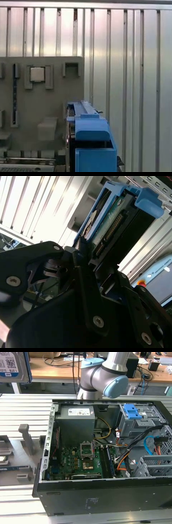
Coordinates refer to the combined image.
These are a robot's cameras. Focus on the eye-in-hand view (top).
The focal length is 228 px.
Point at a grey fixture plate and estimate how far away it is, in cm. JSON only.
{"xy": [39, 104], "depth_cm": 53.1}
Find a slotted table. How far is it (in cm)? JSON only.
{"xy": [164, 82], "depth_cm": 54.3}
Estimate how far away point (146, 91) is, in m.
0.542
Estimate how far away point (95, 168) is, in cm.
11.3
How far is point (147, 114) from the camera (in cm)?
54.0
